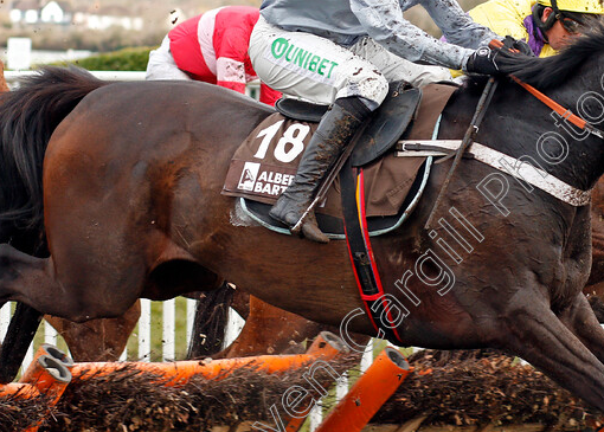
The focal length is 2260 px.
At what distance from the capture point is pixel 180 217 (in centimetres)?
824

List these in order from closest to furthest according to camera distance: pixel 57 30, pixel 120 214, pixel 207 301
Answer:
pixel 120 214 < pixel 207 301 < pixel 57 30

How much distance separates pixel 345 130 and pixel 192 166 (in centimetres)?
83

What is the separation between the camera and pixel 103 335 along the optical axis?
11162mm

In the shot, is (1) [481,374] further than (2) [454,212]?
Yes

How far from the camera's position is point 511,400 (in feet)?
29.5

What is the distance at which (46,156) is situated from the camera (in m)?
8.64

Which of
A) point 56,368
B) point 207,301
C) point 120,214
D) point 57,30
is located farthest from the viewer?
point 57,30

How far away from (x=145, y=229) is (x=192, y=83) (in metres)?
0.79

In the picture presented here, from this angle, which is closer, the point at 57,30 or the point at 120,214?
the point at 120,214

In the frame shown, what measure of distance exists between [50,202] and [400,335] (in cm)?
158

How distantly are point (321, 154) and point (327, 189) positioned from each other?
14 centimetres

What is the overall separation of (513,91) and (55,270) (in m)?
1.94

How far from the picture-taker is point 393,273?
7550 mm

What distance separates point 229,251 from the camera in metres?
8.07

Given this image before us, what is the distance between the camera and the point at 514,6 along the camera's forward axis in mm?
10952

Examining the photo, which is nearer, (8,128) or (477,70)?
(477,70)

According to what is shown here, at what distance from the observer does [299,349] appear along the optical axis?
34.9 feet

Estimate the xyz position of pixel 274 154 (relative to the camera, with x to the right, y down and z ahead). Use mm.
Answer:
(-97, -215, 7876)

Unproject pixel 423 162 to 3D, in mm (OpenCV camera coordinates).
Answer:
(401, -176, 7465)

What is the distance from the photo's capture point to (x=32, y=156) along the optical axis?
8.86 m

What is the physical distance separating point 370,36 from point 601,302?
11.5 feet

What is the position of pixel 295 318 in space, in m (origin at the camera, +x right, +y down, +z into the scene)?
(-0.03, 0.48, 10.44)
